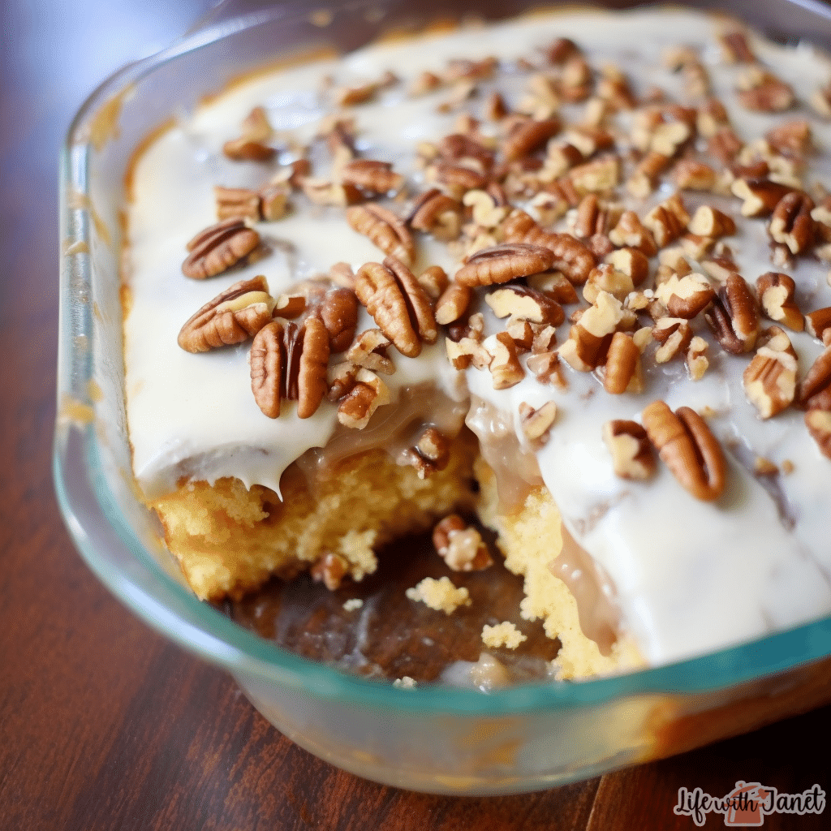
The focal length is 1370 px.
What would a ruler say the cake crumb located at (440, 594) is, lengthwise? 18 mm.
What gripper opening do I need for the pecan half located at (290, 367)? 20 mm.
For this image, determine the depth of the cake crumb located at (440, 594). 379 mm.
